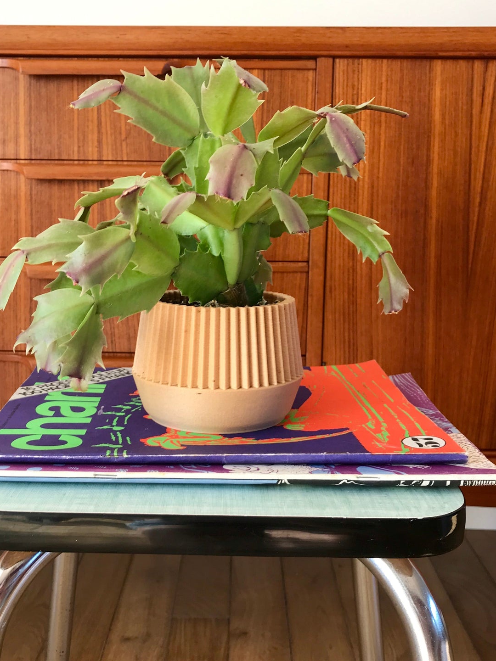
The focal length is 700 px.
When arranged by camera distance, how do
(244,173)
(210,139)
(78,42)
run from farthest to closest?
(78,42)
(210,139)
(244,173)

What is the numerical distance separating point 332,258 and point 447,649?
740mm

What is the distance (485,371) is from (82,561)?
769 millimetres

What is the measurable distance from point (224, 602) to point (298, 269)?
55cm

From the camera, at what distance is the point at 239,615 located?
1.09 m

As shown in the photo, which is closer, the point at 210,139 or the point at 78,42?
the point at 210,139

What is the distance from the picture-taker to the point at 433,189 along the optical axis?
41.9 inches

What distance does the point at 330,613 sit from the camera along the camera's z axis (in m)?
1.10

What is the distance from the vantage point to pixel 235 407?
0.47 m

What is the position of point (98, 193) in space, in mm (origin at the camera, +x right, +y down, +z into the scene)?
(-98, -90, 457)

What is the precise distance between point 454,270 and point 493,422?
0.26m

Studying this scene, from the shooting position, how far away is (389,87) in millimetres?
1036

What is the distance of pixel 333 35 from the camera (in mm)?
1008

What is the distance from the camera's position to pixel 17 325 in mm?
1086

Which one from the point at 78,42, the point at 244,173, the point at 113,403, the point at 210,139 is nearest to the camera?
the point at 244,173

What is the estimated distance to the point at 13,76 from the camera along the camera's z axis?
3.33 ft

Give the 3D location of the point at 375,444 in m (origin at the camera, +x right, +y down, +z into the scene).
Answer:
(0.08, 0.07, 0.46)

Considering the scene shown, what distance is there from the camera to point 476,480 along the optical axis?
16.7 inches

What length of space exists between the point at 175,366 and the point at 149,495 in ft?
0.31

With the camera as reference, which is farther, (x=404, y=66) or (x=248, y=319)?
(x=404, y=66)

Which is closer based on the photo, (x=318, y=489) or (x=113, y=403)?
(x=318, y=489)

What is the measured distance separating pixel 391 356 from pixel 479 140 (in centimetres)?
35

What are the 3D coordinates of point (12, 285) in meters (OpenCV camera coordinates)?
(-0.15, -0.03, 0.44)
